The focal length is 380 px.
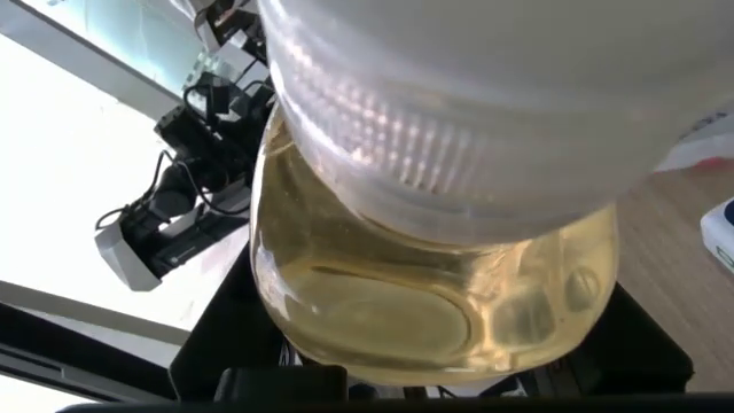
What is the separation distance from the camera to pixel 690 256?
12.52 inches

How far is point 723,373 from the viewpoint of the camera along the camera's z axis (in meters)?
0.27

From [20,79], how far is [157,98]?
0.75m

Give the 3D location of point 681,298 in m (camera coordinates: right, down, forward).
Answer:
(0.262, 0.079, 0.307)

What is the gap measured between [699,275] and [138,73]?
3.17 m

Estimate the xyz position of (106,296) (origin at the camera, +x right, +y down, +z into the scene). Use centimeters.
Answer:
(-115.2, 41.2, 163.7)

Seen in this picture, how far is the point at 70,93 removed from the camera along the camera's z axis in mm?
2266

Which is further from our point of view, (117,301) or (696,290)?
(117,301)

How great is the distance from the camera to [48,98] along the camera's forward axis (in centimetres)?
213.4

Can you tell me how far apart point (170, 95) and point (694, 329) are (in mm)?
3137

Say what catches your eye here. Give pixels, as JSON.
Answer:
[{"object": "bottle", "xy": [435, 230]}]

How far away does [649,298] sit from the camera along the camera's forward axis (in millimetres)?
323

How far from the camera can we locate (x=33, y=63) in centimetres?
220.4

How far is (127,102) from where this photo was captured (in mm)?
2528

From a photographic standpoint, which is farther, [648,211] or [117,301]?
[117,301]

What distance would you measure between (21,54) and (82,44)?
1.138 ft

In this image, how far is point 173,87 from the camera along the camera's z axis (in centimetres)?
281.8
